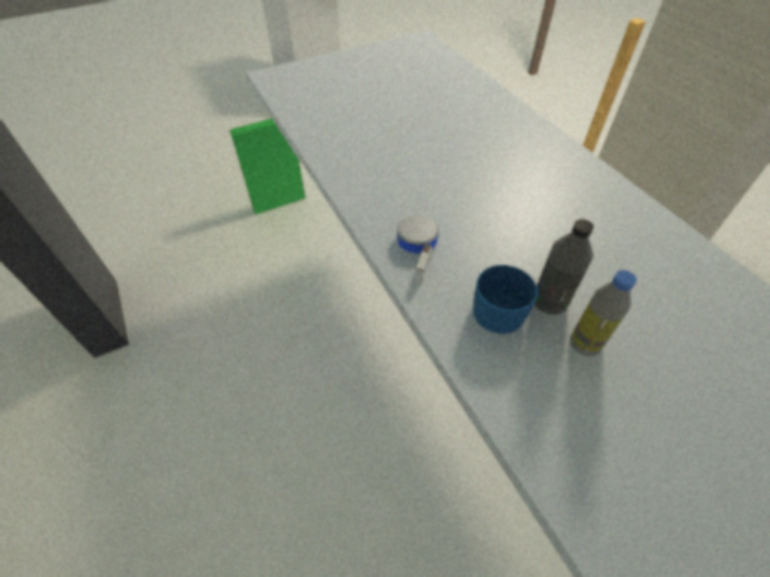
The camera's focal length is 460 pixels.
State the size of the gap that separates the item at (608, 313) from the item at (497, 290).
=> around 7.7 cm
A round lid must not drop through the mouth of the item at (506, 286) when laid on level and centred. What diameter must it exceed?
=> around 9.8 cm
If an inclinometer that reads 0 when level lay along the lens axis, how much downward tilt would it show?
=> around 51°
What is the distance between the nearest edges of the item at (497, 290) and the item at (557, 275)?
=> around 1.9 cm
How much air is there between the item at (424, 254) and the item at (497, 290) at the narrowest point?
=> around 10.2 cm
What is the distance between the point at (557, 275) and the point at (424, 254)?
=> around 24.4 cm
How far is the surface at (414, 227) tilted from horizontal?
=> around 0°
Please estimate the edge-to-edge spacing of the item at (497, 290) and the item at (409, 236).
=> around 14.1 cm
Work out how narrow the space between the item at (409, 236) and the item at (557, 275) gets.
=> around 21.4 cm
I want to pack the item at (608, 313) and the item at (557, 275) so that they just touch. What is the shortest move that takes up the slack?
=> around 4.0 cm
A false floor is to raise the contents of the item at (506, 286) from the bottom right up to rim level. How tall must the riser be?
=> around 6.7 cm
